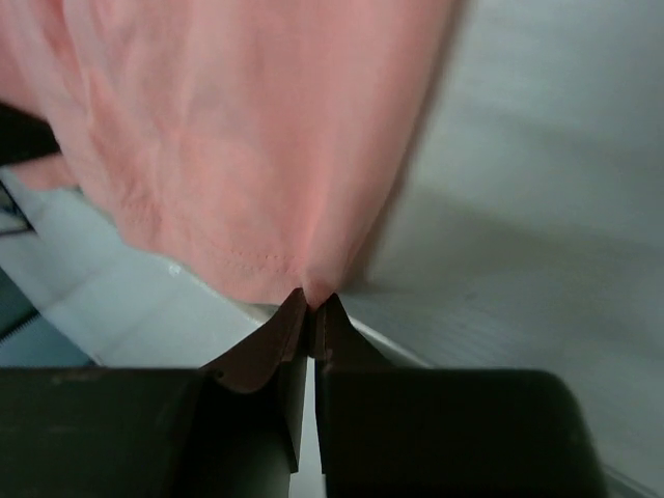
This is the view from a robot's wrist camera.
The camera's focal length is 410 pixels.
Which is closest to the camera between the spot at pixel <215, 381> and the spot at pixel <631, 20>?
spot at pixel <215, 381>
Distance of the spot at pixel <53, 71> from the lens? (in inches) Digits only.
6.9
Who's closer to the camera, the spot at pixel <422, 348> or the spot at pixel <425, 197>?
spot at pixel <425, 197>
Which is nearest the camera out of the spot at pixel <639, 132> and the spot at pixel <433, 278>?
spot at pixel <639, 132>
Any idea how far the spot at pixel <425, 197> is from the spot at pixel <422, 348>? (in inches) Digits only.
2.4
